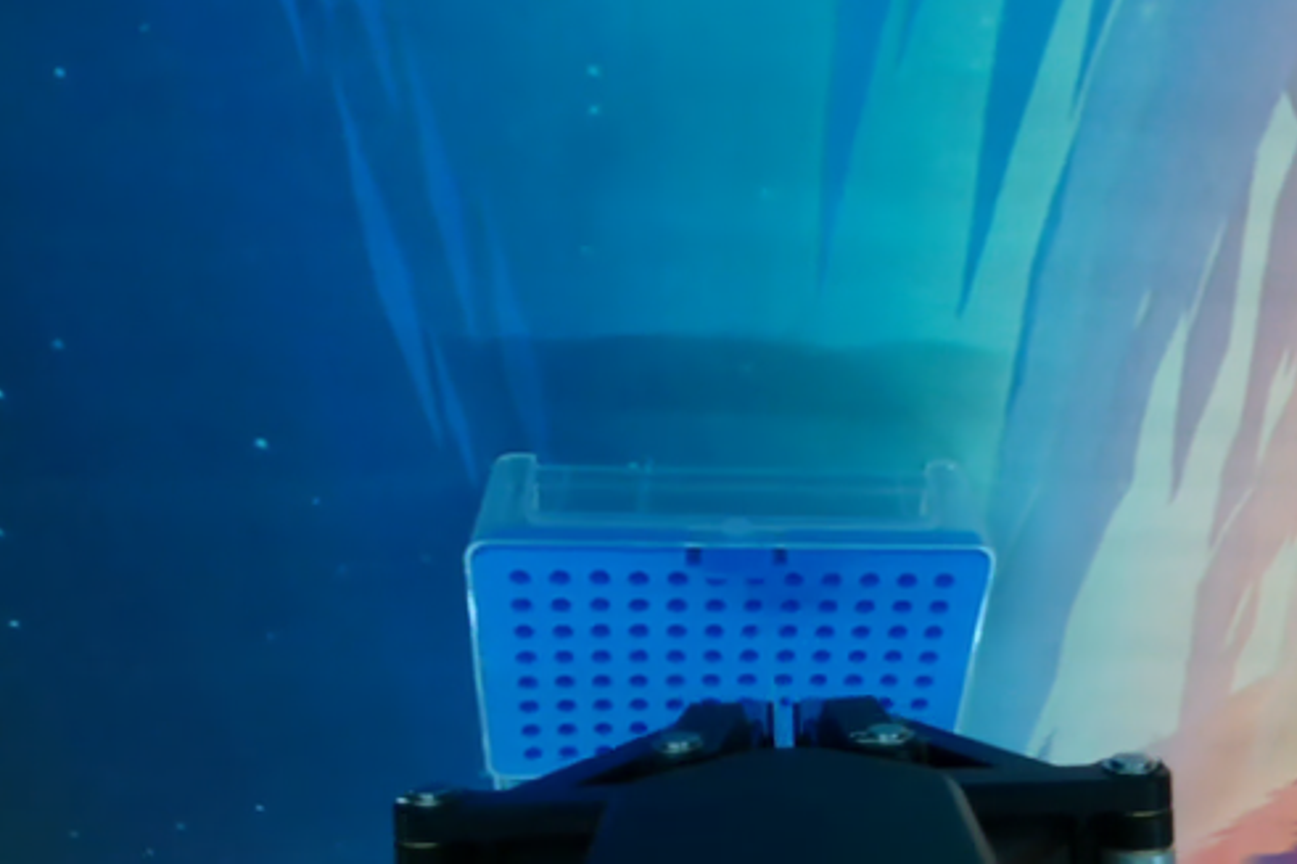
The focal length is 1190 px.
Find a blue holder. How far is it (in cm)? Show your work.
Pixel: (674, 587)
Edges: (472, 624), (989, 559)
Size in pixels = sqrt((989 - 472)^2 + (624 - 559)^2) = 521 px
True size: about 12.4 cm
Depth = focal length * true size / size in pixels = 1190 * 12.4 / 521 = 28.3 cm
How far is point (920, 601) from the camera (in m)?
0.290
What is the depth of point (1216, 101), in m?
0.255
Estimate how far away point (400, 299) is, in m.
0.270
